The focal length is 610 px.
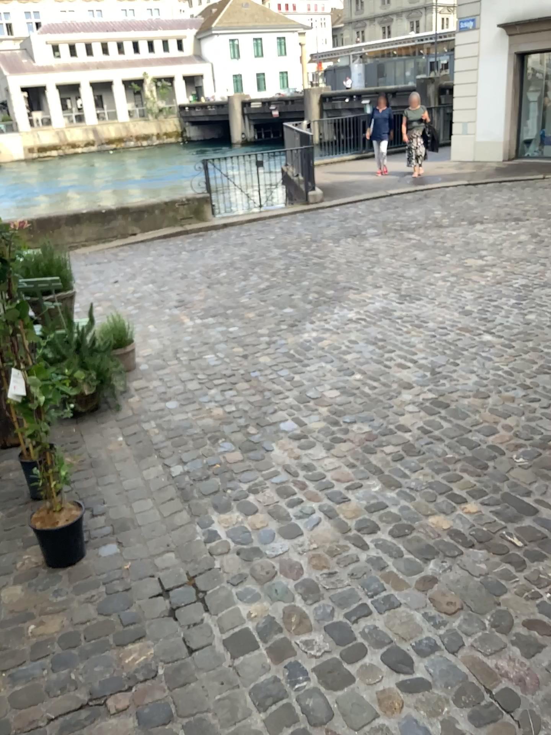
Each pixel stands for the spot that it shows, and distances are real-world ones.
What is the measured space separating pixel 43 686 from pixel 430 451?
1884mm

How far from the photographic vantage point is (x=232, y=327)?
4957 mm

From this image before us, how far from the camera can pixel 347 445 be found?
10.0ft

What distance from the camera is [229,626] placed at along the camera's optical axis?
201cm

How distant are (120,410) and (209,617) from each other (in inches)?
77.9

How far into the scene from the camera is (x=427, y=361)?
396 centimetres

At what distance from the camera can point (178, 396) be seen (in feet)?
12.7

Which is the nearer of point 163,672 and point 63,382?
point 163,672

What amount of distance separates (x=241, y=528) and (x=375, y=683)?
90cm

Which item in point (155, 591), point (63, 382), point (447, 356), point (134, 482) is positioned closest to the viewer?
point (155, 591)

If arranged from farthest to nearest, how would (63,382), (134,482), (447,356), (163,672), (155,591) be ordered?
1. (447,356)
2. (134,482)
3. (63,382)
4. (155,591)
5. (163,672)

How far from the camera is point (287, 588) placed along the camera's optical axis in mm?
2135

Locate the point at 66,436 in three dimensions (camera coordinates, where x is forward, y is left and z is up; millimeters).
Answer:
(3424, 1162, -429)

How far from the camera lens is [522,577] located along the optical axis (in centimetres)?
208

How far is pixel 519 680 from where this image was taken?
1.70 metres

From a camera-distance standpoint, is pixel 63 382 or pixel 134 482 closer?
pixel 63 382

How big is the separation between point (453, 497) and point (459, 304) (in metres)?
2.72

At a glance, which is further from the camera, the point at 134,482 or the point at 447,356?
the point at 447,356

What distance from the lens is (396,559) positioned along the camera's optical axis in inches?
87.3

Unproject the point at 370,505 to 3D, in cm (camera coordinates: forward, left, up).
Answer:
(255, -40, -61)

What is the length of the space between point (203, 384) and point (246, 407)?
1.66ft

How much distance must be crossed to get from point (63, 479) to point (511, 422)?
2.15 meters

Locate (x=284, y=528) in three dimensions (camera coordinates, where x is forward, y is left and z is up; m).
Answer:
(2.45, -0.04, -0.68)
